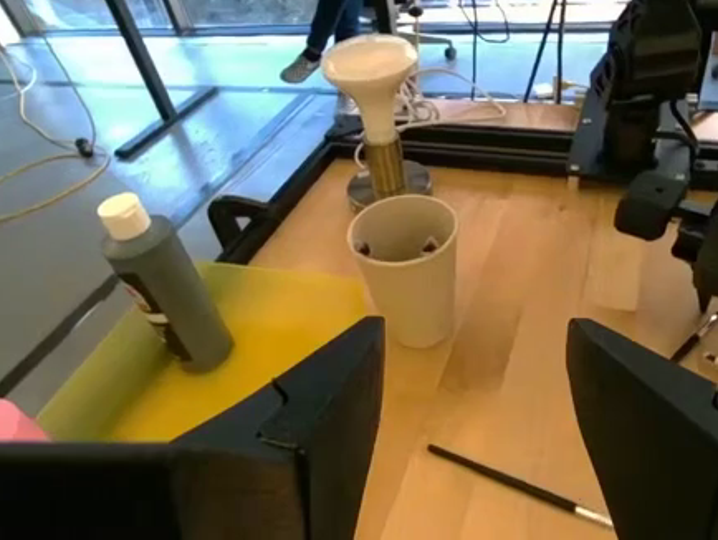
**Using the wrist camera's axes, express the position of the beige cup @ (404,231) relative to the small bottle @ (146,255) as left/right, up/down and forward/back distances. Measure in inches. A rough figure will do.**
right: 7 inches, up: 1 inch, forward: 3 inches

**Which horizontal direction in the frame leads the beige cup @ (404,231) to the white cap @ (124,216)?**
left

